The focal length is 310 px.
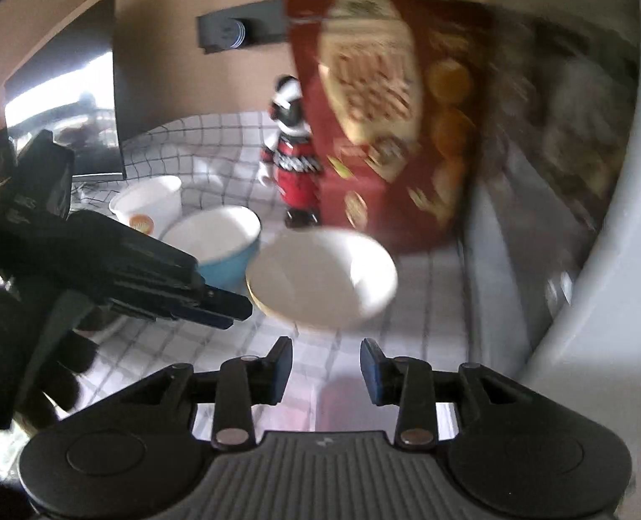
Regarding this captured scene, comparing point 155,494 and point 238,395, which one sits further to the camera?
point 238,395

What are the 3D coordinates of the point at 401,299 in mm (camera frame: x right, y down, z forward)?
(101, 49, 380)

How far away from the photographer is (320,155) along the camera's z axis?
1.267ft

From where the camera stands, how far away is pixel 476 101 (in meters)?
0.353

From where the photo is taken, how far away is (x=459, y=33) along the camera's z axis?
299mm

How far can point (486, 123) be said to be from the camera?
343mm

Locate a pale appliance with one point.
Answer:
[594, 324]

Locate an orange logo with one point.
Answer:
[141,223]

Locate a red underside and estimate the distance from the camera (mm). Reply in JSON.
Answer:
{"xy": [347, 408], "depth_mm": 268}

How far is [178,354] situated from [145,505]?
322mm

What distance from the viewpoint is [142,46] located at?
498 mm

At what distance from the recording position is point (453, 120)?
0.364 m

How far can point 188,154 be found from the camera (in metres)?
0.589

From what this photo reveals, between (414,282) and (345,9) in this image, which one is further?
(414,282)

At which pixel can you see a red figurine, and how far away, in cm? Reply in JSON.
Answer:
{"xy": [292, 165], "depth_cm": 43.7}

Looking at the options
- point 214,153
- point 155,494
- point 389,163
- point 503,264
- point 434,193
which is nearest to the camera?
point 155,494

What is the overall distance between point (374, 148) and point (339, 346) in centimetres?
22.9

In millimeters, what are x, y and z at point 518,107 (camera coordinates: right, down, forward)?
(189, -149, 230)

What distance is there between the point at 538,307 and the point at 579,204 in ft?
0.220

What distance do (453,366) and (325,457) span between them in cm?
29.5

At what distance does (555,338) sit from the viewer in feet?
0.390

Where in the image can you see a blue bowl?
[221,245]

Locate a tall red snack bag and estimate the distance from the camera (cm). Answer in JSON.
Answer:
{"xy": [385, 115], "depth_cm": 33.2}
